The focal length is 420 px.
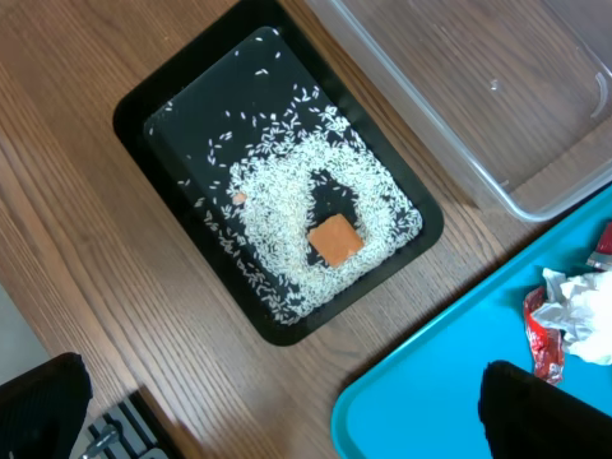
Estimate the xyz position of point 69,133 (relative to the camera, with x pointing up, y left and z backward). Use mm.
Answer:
(99, 243, -412)

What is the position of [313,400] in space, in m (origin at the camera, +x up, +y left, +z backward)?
(-0.163, -0.006, -0.394)

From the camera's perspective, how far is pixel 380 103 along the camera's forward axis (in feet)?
1.273

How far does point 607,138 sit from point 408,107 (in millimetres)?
177

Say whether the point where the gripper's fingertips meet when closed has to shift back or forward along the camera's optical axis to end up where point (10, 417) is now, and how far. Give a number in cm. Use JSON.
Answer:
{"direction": "back", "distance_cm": 2.8}

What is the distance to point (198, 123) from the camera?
0.398 metres

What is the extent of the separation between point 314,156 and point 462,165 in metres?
0.129

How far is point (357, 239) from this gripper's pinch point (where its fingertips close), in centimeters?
27.9

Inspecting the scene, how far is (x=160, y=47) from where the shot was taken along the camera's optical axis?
0.404 m

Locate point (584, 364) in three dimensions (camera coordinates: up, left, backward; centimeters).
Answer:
(-11.8, -24.4, -37.2)

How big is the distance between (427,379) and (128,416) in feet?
0.940

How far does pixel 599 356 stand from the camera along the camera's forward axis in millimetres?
347

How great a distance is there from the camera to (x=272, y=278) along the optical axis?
1.288 feet

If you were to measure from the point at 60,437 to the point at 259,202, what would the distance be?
0.318 m

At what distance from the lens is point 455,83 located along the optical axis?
15.08 inches

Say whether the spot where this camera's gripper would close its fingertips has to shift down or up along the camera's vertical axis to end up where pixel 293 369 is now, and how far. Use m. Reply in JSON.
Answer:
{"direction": "down", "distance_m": 0.099}

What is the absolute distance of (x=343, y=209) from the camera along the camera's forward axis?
387 mm

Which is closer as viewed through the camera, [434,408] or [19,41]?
[434,408]

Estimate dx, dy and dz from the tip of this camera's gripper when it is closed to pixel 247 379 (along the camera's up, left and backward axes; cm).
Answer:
(-11.1, 5.1, -30.3)

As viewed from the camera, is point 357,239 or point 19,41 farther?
point 19,41

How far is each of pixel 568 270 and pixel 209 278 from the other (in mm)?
325

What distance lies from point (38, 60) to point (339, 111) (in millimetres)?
318

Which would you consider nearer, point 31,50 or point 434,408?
point 434,408

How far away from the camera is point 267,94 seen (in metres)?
0.392

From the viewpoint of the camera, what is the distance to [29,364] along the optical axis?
3.903 feet
